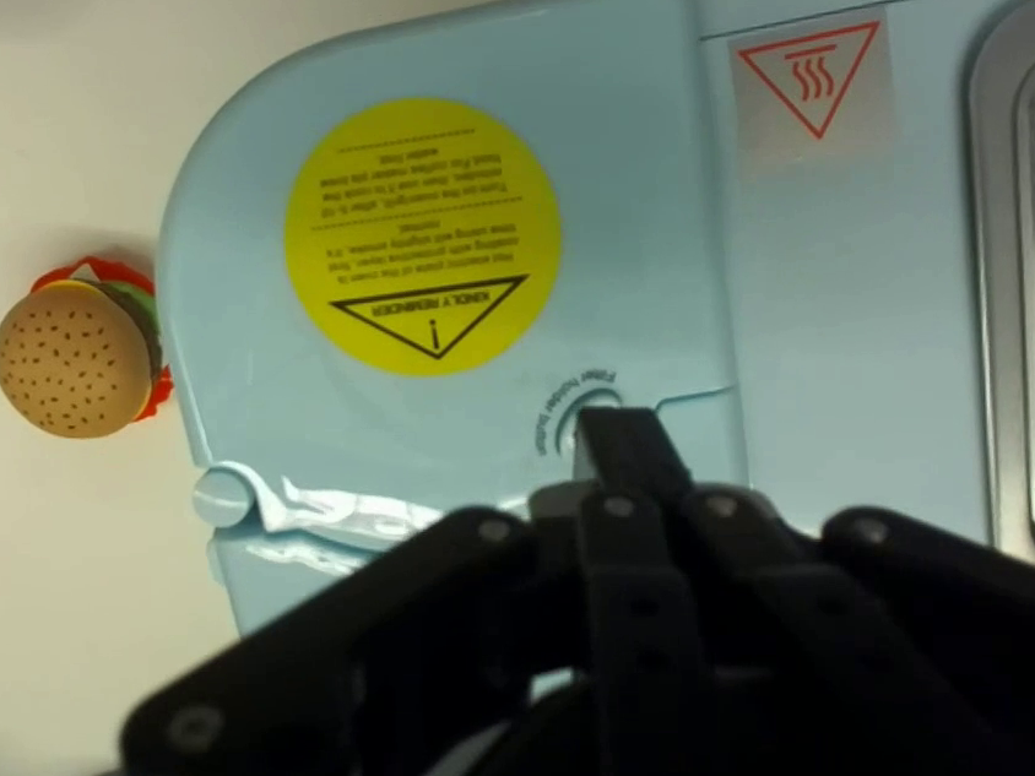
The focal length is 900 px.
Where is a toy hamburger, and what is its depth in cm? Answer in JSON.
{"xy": [74, 361], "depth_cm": 37.2}
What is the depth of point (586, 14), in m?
0.198
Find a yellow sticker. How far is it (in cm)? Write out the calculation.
Pixel: (423, 234)
Endpoints: (422, 98), (422, 378)
Span in the image = 378 - 98 = 280 px
Actual span ≈ 6.5 cm
Distance = focal length * actual span / span in the image = 900 * 6.5 / 280 = 20.9 cm
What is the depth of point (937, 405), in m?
0.218
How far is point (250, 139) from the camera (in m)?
0.208
